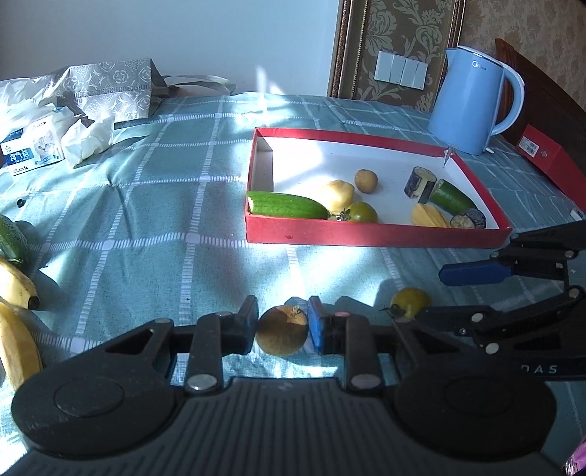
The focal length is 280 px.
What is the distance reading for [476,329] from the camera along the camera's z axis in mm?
125

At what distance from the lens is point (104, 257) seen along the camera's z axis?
0.706 ft

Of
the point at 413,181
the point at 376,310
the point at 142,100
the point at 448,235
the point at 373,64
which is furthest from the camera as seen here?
the point at 373,64

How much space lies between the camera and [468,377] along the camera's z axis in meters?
0.053

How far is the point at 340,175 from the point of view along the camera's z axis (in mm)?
346

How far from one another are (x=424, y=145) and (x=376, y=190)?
14.6 cm

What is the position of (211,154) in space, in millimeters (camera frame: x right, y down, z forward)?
(-111, -114, 359)

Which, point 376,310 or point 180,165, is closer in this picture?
point 376,310

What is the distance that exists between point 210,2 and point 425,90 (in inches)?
26.76

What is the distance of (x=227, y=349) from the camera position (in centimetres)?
9.9

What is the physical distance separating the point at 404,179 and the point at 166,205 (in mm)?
305

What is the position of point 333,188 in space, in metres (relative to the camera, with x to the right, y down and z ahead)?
(0.041, -0.050, 0.278)

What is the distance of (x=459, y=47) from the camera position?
41.2 centimetres

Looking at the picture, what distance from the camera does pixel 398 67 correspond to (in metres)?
0.650

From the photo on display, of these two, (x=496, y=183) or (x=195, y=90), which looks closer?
(x=496, y=183)

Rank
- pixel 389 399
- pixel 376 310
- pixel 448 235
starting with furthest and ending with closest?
pixel 448 235
pixel 376 310
pixel 389 399

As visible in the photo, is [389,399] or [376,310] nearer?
[389,399]

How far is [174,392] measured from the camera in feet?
0.177

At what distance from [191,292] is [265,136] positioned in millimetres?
247

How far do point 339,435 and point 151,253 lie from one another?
223mm

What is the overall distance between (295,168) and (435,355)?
30.9 cm

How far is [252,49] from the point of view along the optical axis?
2.092ft

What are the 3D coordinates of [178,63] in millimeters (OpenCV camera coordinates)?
(-316, -487, 618)
